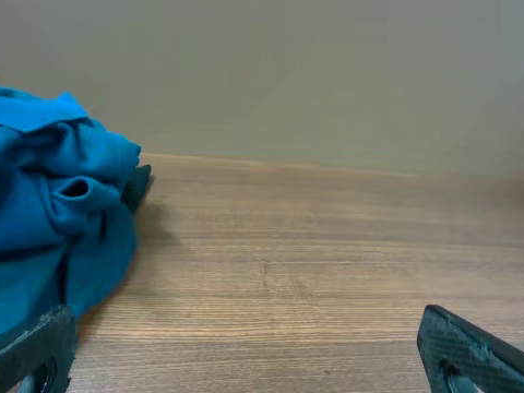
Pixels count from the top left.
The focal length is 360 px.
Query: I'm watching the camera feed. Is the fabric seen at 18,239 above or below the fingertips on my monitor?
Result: above
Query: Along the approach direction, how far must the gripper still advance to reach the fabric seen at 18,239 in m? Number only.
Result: 0.140
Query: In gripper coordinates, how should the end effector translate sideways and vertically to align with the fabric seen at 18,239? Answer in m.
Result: left: 0.165 and down: 0.065
